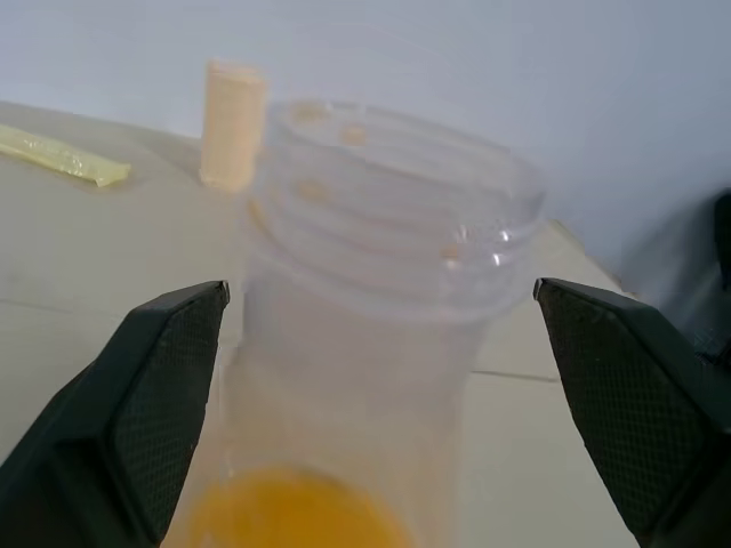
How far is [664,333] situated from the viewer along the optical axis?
0.069 metres

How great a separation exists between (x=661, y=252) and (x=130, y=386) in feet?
3.418

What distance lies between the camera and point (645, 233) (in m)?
0.868

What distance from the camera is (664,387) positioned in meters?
0.062

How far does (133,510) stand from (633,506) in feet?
0.238

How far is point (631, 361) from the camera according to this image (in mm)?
68

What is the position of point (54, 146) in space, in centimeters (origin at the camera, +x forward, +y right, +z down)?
(45.2, -30.5, -12.5)

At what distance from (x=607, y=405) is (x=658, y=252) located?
0.985 m

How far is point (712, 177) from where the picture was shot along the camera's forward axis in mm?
837

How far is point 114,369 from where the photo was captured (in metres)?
0.062

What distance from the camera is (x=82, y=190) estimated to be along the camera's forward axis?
418 mm

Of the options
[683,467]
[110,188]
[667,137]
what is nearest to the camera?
[683,467]

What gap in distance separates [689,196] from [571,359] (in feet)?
3.187

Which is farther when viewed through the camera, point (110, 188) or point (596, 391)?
point (110, 188)

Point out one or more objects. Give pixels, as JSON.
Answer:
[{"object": "jar", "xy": [377, 341]}]

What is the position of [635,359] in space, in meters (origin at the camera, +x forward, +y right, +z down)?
(0.068, 0.042, 0.013)

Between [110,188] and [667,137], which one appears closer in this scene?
[110,188]

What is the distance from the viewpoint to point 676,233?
2.866 ft
